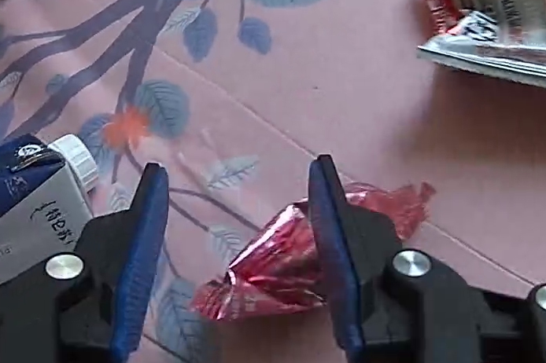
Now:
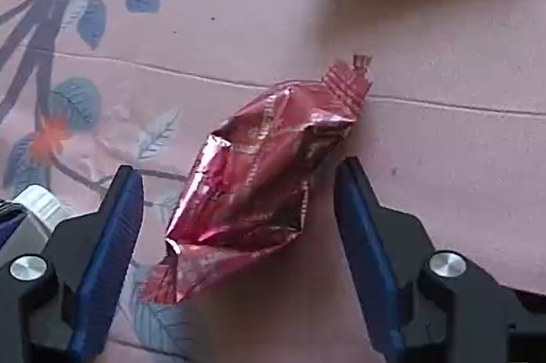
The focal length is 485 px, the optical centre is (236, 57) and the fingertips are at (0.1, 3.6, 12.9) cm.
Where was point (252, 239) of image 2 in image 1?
[288, 294]
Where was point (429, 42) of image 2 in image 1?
[487, 195]
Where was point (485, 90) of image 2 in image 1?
[510, 252]
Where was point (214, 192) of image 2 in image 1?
[276, 249]
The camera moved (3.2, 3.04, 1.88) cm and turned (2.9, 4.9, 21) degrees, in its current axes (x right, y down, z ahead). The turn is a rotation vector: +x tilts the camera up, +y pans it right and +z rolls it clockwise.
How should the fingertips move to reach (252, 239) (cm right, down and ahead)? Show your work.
Match in image 1: (288, 294)
Lens distortion: too large to triangulate
Estimated depth ≈ 11.5 cm
Right of the camera ≈ 0.4 cm
Down from the camera ≈ 4.6 cm
Offset = (right, down, depth) - fingertips = (0.4, 4.6, 11.5) - (0.1, 3.6, 12.9) = (0.3, 1.0, -1.4) cm
Between the fingers? yes
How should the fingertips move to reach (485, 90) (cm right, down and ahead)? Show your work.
Match in image 1: (510, 252)
Lens distortion: too large to triangulate
Estimated depth ≈ 13.2 cm
Right of the camera ≈ 7.5 cm
Down from the camera ≈ 1.0 cm
Offset = (right, down, depth) - fingertips = (7.5, 1.0, 13.2) - (0.1, 3.6, 12.9) = (7.4, -2.6, 0.3) cm
Between the fingers? no
